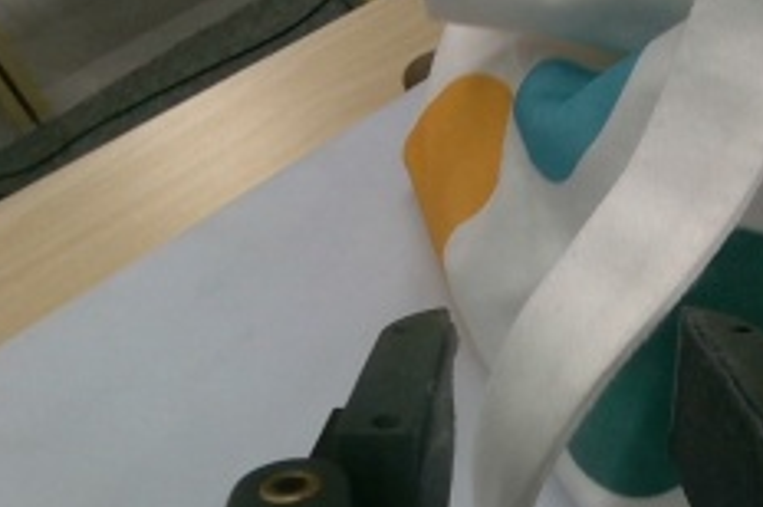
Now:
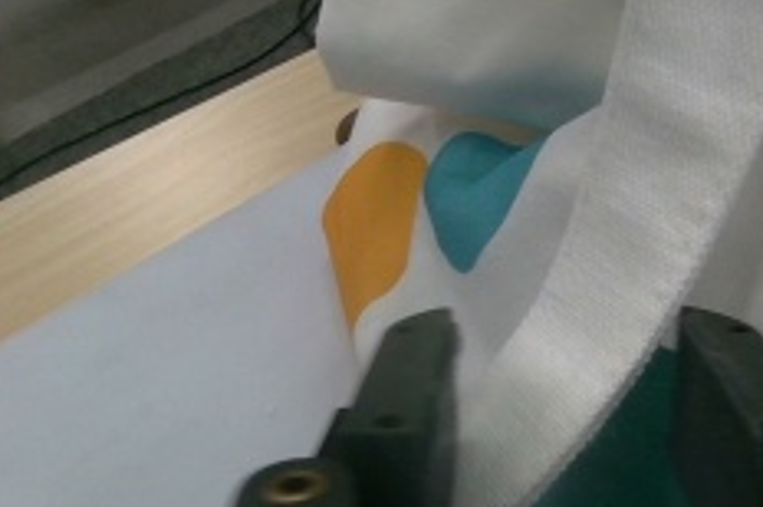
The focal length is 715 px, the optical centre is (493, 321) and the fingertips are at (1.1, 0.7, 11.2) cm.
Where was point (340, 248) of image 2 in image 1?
[423, 178]
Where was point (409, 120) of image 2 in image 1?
[491, 52]
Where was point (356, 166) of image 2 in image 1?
[438, 100]
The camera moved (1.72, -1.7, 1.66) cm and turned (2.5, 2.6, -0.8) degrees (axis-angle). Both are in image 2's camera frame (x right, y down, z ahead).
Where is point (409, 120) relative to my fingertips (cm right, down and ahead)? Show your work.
Same point in image 1: (491, 52)
Lens distortion: small
With the camera's turn undone = (491, 52) rotated by (-2.5, -2.6, 0.8) degrees = (462, 87)
Parallax in x = 462 − 409 = 53 px
Pixels from centre = 462 − 493 = -31 px
Depth = (focal length × move right − pixels from centre × move ahead) ÷ parallax = (715 × 1.72 − (-31) × 1.66) ÷ 53 = (1229.8 − (-51.46)) ÷ 53 = 1281.26 ÷ 53 = 24.2 cm
Right of the camera = (x − centre x) × depth ÷ focal length = (409 − 493) × 24.2 ÷ 715 = -2.8 cm
Down from the camera = (y − centre y) × depth ÷ focal length = (120 − 321) × 24.2 ÷ 715 = -6.8 cm
Offset = (right, down, depth) − fingertips = (-2.8, -6.8, 24.2) − (1.1, 0.7, 11.2) = (-3.9, -7.5, 13.0) cm
Between the fingers? no
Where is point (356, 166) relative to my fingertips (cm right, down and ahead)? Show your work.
Same point in image 1: (438, 100)
Lens distortion: small
With the camera's turn undone = (438, 100) rotated by (-2.5, -2.6, 0.8) degrees = (409, 132)
Parallax in x = 409 − 356 = 53 px
Pixels from centre = 409 − 493 = -84 px
Depth = (focal length × move right − pixels from centre × move ahead) ÷ parallax = (715 × 1.72 − (-84) × 1.66) ÷ 53 = (1229.8 − (-139.44)) ÷ 53 = 1369.24 ÷ 53 = 25.8 cm
Right of the camera = (x − centre x) × depth ÷ focal length = (356 − 493) × 25.8 ÷ 715 = -4.9 cm
Down from the camera = (y − centre y) × depth ÷ focal length = (166 − 321) × 25.8 ÷ 715 = -5.6 cm
Offset = (right, down, depth) − fingertips = (-4.9, -5.6, 25.8) − (1.1, 0.7, 11.2) = (-6.0, -6.3, 14.6) cm
Between the fingers? no
